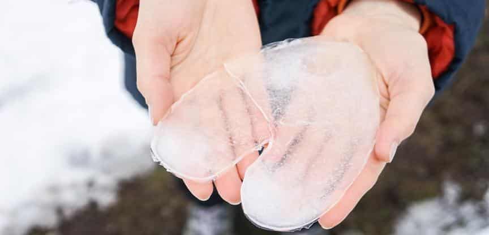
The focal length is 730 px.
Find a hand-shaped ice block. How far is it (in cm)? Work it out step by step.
Position in the image: (282, 117)
Edges: (157, 159), (377, 102)
Span in the image = √((377 - 157)² + (159 - 102)²) = 227 px
Actual span ≈ 16.0 cm
Depth = focal length × actual span / span in the image = 730 × 16.0 / 227 = 51.5 cm
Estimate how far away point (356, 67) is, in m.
0.533
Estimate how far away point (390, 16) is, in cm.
56.2
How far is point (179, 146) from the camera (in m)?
0.496
